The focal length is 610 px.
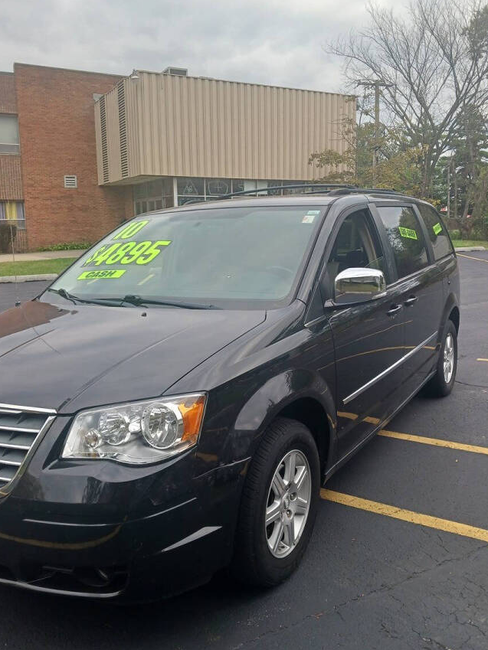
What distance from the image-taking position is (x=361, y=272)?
3.25m

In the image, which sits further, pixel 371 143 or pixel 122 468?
pixel 371 143

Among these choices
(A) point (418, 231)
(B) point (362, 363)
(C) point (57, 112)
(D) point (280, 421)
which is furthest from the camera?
(C) point (57, 112)

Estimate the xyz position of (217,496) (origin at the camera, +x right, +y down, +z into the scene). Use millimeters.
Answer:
(-101, 665, 2353)

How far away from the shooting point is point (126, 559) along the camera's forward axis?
85.6 inches

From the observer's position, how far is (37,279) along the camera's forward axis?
16.6m

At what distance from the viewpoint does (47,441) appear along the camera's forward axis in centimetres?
222

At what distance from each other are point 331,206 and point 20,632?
273 cm

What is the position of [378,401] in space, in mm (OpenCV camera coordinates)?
(864, 490, 3878)

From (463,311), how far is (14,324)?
29.4 ft

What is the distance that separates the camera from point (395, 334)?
13.4ft

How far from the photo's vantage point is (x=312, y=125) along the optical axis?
2851 cm

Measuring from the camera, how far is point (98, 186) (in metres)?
30.7

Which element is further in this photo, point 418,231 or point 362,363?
point 418,231

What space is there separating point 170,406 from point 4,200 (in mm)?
29661

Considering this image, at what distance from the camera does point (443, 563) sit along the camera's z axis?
9.86 ft

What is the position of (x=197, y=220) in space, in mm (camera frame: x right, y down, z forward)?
(-306, -682, 3964)

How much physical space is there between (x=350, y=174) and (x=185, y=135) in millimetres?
7182

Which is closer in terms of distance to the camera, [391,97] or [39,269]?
[39,269]

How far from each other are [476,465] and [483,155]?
38.7 metres

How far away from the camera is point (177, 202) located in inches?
1047

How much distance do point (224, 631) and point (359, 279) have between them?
1.81 meters

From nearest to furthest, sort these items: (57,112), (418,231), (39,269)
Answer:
1. (418,231)
2. (39,269)
3. (57,112)
